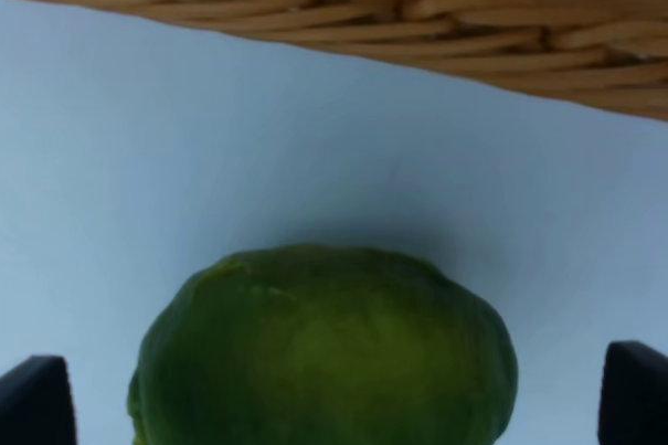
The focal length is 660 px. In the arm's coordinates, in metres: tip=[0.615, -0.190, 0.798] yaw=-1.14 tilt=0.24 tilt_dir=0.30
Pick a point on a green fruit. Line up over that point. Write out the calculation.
Green fruit: pixel (321, 363)
Spot straight below the gripper: (334, 358)
Error right in the image: about -0.003 m
Error up in the image: about -0.002 m
Image right, in the arm's axes = (cos(yaw), sin(yaw)) = (cos(-1.14), sin(-1.14)) = (0.418, -0.909)
Image up, in the arm's axes = (-sin(yaw), cos(yaw)) = (0.909, 0.418)
Move = error right * image right + error up * image up = -0.003 * (0.418, -0.909) + (-0.002) * (0.909, 0.418) = (-0.003, 0.002) m
Goal = tip + move = (0.615, -0.190) + (-0.003, 0.002) = (0.612, -0.188) m
Distance to move = sqrt((-0.003)^2 + 0.002^2) = 0.004 m
Lined up before moving (within 0.02 m)? 0.004 < 0.02, so yes
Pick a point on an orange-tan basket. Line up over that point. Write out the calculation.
Orange-tan basket: pixel (326, 0)
Spot straight below the gripper: (334, 358)
Error right in the image: about -0.002 m
Error up in the image: about 0.068 m
Image right, in the arm's axes = (cos(yaw), sin(yaw)) = (cos(-1.14), sin(-1.14)) = (0.418, -0.909)
Image up, in the arm's axes = (-sin(yaw), cos(yaw)) = (0.909, 0.418)
Move = error right * image right + error up * image up = -0.002 * (0.418, -0.909) + 0.068 * (0.909, 0.418) = (0.061, 0.030) m
Goal = tip + move = (0.615, -0.190) + (0.061, 0.030) = (0.676, -0.160) m
Distance to move = sqrt(0.061^2 + 0.030^2) = 0.068 m
Lined up before moving (within 0.02 m)? 0.068 >= 0.02, so no
